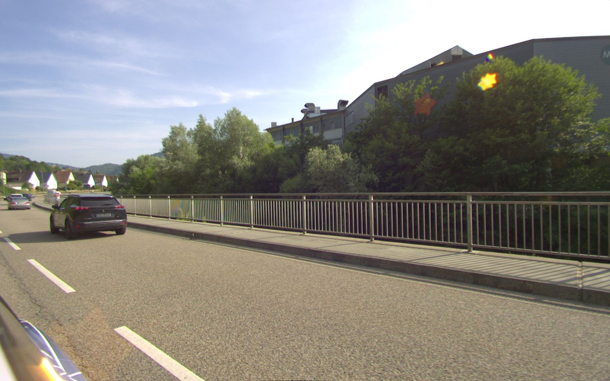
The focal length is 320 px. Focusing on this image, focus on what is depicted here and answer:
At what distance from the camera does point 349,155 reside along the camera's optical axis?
26.5 metres

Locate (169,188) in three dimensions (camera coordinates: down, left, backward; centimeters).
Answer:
(-14, 2298, -5580)

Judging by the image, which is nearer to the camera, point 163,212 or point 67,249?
point 67,249

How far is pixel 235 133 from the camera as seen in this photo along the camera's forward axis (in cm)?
4213

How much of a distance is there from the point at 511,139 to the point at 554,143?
12.2 ft

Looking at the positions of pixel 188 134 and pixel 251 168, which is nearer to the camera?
pixel 251 168

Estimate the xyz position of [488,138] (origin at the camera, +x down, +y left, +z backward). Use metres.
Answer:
(-3.88, -14.70, -24.77)

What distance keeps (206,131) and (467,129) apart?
1290 inches

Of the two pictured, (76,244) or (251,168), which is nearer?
(76,244)

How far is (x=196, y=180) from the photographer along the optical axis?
164 feet

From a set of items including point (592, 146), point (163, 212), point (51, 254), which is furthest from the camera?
point (592, 146)

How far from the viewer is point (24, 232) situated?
13.7 meters

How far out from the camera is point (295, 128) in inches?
2632

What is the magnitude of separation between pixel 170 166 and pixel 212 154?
9.00 meters

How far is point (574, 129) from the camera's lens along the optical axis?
75.5 ft

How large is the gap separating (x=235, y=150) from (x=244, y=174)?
3.55 metres

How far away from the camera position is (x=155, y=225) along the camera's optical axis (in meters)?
13.7

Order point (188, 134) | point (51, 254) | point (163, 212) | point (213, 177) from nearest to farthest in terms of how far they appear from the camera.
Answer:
point (51, 254) < point (163, 212) < point (213, 177) < point (188, 134)

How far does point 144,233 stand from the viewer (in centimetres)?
1253

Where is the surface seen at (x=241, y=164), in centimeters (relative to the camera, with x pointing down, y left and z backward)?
(-304, 744, -3987)

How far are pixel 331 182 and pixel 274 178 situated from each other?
1269 cm

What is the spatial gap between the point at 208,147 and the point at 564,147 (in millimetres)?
38045

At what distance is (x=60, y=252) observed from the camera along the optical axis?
8472 mm
